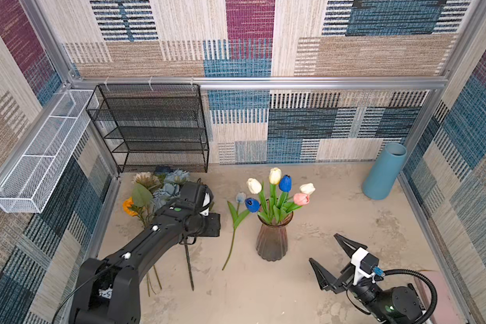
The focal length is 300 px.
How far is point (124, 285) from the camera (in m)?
0.454
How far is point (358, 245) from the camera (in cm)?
71.8
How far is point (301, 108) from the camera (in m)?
1.089
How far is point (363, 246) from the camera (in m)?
0.715
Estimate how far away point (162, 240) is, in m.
0.581
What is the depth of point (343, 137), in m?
1.202
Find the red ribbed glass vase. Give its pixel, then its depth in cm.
(271, 245), 92.6 cm
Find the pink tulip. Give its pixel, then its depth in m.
(299, 199), 0.742 m
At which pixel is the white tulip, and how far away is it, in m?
(307, 188), 0.839 m
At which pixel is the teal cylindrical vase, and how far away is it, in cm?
(383, 179), 106.7 cm
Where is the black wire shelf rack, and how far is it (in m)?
(141, 125), 1.120 m
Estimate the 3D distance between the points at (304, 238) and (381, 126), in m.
0.547
